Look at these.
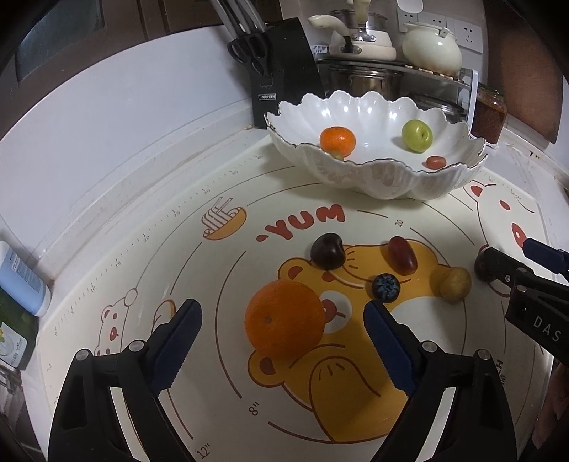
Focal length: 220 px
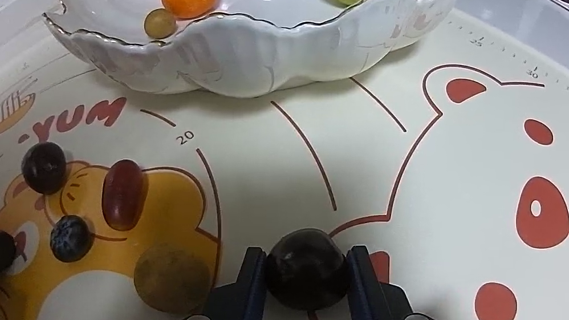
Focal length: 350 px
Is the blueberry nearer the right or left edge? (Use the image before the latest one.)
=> right
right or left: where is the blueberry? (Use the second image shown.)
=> left
